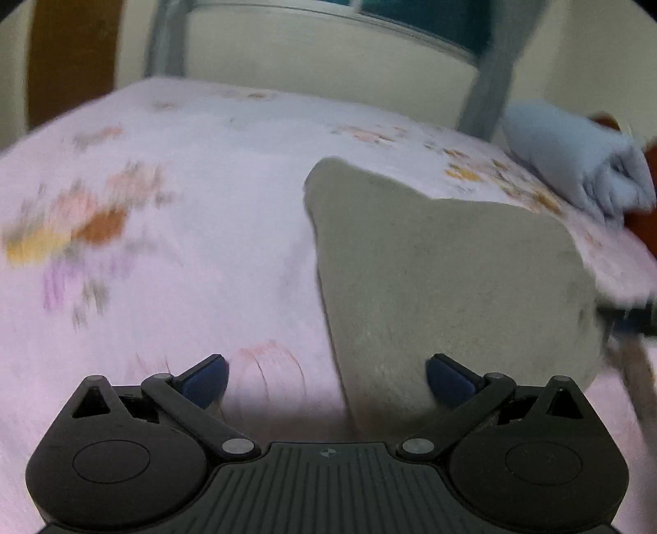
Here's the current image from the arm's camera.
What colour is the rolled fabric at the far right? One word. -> Blue
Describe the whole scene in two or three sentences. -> A bed covered with a pale pink floral sheet fills most of the view, with a flat greyish-beige cloth lying on it and a rolled light blue fabric at the far right. Behind the bed are a pale wall, a window and grey curtains. The two dark jaws of a gripper are at the bottom of the photo.
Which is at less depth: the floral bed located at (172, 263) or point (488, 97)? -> floral bed located at (172, 263)
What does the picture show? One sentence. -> A dark gripper is in front of a bed with a floral sheet, on which lies a greyish-beige piece of cloth.
